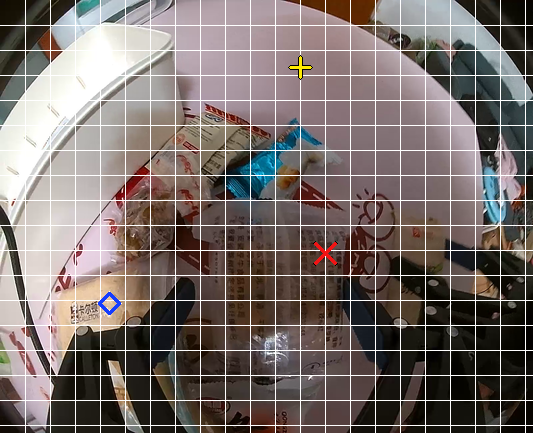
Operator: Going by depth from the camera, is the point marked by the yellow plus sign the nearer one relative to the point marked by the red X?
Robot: no
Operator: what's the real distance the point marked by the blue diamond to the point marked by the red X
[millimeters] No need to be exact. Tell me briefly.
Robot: Straight line: 131 mm.
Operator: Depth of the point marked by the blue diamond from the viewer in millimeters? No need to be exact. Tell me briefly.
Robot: Maybe 94 mm.
